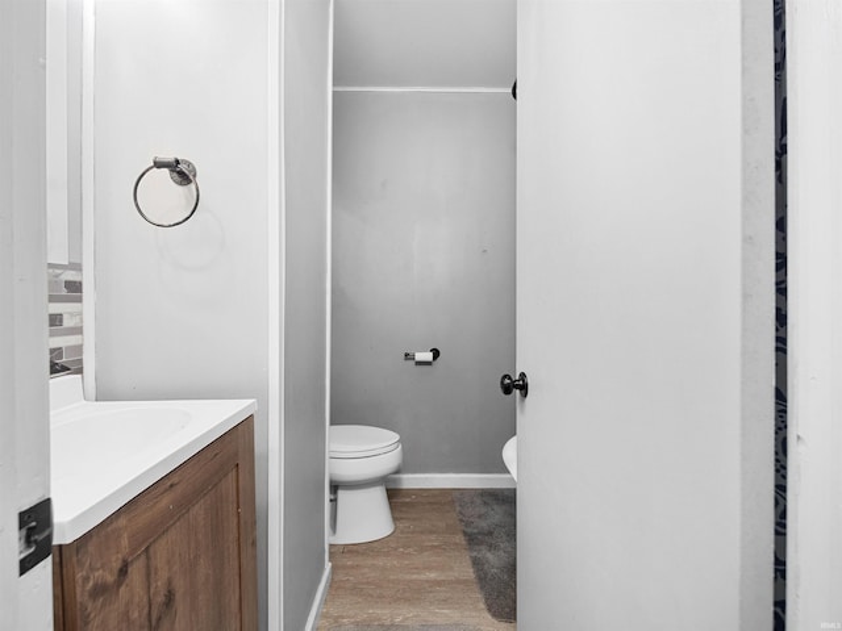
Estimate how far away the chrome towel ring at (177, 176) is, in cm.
115.8
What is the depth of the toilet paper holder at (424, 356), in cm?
274.6
